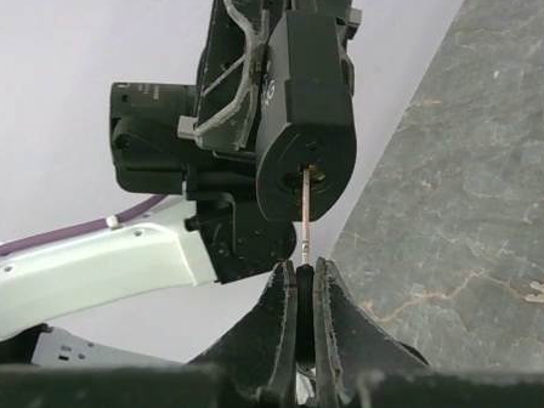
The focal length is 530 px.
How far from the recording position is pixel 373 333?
0.091 meters

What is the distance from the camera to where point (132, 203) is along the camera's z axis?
73.8 cm

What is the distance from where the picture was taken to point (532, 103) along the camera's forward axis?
0.516 m

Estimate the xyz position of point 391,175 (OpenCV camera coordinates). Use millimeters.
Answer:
(163, -38, 701)

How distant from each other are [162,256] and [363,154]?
489 millimetres

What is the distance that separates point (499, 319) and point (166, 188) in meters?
0.312

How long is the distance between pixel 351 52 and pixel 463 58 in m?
0.169

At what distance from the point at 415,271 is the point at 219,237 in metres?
0.298

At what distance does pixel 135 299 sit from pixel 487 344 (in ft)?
1.704

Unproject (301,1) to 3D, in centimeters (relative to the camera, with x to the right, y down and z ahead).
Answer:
(1.0, -6.9, 17.9)

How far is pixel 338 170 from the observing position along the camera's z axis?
162mm

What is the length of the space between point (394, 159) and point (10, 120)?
494mm

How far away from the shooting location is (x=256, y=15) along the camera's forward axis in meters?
0.223

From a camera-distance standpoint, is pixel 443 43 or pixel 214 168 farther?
pixel 443 43

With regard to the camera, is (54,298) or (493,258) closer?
(54,298)

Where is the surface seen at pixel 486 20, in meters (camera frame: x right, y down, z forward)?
(0.269, -0.231, 0.640)

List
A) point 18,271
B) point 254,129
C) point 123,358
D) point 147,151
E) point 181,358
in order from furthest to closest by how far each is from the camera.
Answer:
1. point 181,358
2. point 123,358
3. point 18,271
4. point 147,151
5. point 254,129

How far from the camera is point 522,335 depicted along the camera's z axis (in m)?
0.426

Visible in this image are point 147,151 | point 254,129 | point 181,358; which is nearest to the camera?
point 254,129

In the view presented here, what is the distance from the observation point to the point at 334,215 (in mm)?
811

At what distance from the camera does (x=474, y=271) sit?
1.654 feet

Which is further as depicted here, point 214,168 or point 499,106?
point 499,106

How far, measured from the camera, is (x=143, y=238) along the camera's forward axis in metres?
0.372
